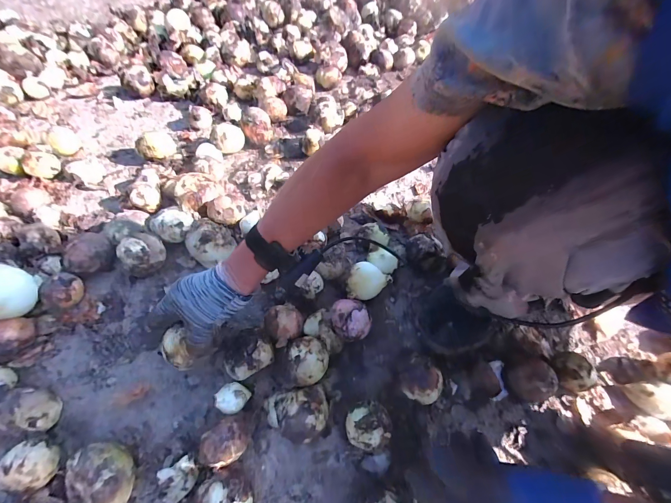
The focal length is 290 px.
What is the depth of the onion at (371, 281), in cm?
49.1
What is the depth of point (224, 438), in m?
0.334
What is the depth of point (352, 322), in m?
0.428
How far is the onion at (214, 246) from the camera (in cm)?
51.6
